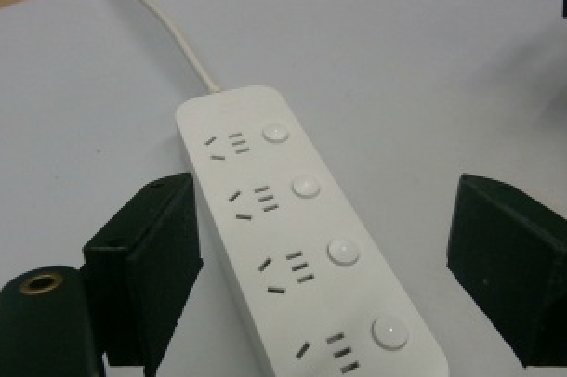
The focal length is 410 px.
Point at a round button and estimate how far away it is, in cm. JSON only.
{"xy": [389, 329], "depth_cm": 16.8}
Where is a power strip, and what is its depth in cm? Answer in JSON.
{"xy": [352, 357], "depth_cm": 16.2}
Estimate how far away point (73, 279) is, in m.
0.073
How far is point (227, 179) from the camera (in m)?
0.213
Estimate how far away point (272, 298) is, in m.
0.175
